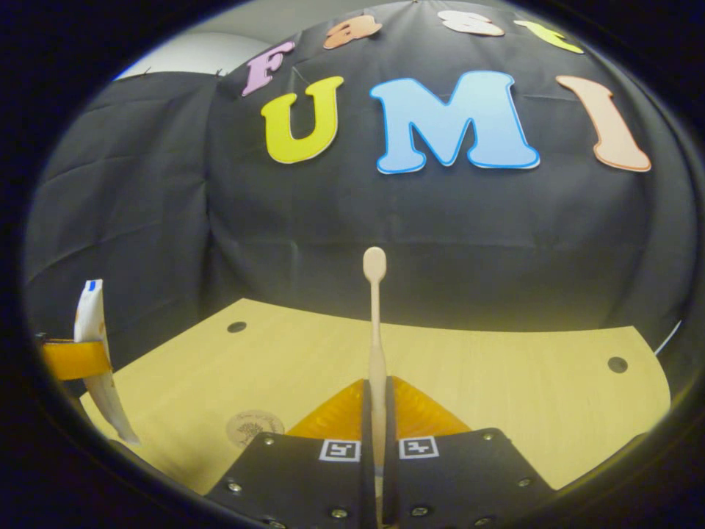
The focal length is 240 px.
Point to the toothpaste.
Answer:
[91,322]

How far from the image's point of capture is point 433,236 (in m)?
0.473

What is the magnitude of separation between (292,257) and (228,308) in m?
0.266

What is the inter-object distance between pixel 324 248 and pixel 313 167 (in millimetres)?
254

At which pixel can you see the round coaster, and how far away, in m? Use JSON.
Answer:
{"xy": [254, 425], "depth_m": 0.236}

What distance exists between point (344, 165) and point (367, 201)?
0.412ft

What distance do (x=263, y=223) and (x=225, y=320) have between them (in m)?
0.364

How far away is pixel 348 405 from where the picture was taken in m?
0.102

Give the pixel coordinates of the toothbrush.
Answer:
[376,330]

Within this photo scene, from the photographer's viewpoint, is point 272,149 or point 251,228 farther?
point 251,228

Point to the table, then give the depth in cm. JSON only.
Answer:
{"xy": [529, 390], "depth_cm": 22.8}

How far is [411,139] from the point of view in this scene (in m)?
0.441

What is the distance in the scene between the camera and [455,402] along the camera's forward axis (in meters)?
0.256

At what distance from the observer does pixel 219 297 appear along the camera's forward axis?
2.848ft

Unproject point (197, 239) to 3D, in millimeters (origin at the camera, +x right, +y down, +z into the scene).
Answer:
(-613, -112, 782)

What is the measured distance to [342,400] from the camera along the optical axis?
108 mm

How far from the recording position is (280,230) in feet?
2.269

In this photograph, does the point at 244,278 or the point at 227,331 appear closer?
the point at 227,331

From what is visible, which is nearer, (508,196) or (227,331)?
(508,196)

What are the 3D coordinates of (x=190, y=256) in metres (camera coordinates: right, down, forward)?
(-0.648, -0.039, 0.779)

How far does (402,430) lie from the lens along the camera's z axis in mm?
75
